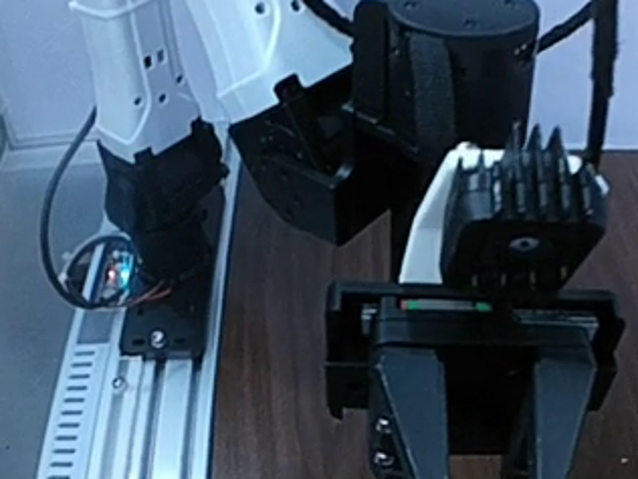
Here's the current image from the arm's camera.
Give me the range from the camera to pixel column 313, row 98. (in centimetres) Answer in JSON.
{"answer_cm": 30.6}
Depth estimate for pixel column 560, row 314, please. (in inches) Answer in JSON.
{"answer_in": 8.5}
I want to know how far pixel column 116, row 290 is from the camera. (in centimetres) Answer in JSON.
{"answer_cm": 58.0}
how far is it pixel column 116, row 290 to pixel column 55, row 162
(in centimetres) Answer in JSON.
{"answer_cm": 22.6}
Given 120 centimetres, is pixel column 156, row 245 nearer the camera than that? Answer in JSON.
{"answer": true}
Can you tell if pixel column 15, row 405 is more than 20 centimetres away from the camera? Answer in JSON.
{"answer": true}
